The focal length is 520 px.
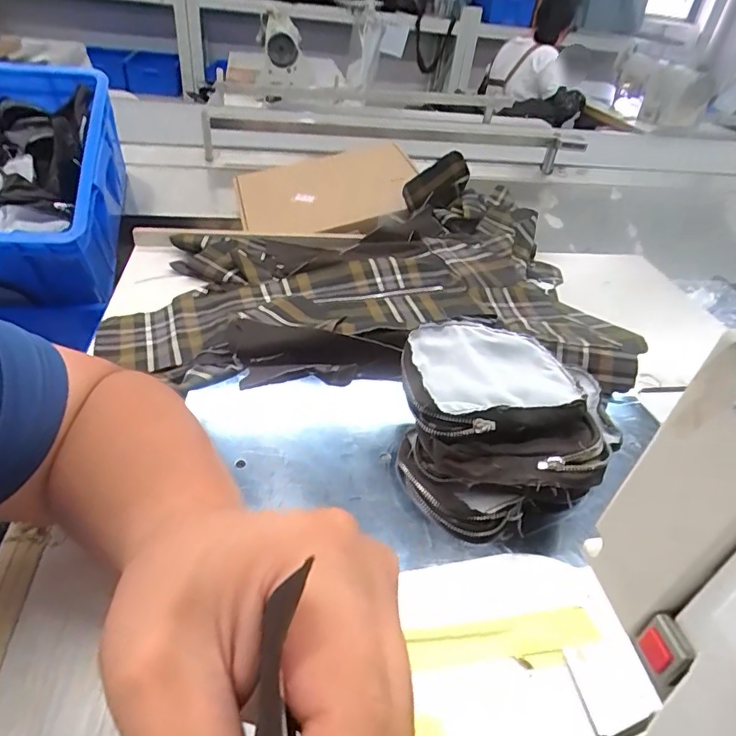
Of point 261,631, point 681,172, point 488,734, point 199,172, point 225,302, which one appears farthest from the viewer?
point 681,172

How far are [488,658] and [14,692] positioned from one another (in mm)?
283

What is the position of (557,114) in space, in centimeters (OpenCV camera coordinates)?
(70.2, -94.1, 192.4)

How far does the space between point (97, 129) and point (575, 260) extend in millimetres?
797

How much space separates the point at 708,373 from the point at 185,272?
62.8 cm

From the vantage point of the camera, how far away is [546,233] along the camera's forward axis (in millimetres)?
1223

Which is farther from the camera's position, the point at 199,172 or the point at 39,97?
the point at 199,172

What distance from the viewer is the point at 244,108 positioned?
1.31 meters

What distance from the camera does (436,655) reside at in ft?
1.04

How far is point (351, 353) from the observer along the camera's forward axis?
1.743ft

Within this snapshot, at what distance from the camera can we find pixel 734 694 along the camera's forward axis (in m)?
0.15

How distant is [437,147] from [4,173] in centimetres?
80.1

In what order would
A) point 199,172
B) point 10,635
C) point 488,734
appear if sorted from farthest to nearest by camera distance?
point 199,172, point 10,635, point 488,734

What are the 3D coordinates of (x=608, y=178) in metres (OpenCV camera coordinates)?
(0.587, -0.462, 1.266)

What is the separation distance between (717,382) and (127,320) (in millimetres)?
574

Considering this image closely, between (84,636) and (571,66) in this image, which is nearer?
(84,636)

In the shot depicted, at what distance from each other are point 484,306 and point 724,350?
0.50m

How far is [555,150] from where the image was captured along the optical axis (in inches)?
45.19

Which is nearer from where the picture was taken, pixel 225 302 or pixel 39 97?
pixel 225 302

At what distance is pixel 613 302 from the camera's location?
2.769ft

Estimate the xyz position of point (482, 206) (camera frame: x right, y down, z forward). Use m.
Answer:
(0.178, -0.252, 0.807)

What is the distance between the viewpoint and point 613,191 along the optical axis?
1160mm

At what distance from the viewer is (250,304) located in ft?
1.96
